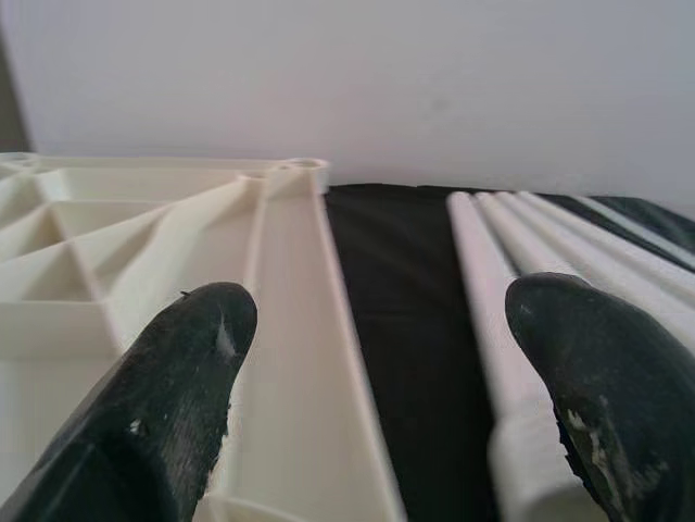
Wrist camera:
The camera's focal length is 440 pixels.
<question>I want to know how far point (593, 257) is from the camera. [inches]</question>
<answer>The distance from the camera to point (593, 257) is 11.5 in.</answer>
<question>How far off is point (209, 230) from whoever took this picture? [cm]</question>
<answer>Point (209, 230) lies at roughly 33.9 cm from the camera.</answer>
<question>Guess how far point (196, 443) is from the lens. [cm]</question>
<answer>From the viewpoint of this photo, point (196, 443) is 6.8 cm away.</answer>
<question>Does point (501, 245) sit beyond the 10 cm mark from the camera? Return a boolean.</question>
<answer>true</answer>
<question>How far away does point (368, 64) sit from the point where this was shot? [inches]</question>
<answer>Point (368, 64) appears at a camera distance of 20.2 in.</answer>
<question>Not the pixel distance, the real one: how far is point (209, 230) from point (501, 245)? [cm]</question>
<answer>The segment joining point (209, 230) and point (501, 245) has a length of 22.9 cm.</answer>
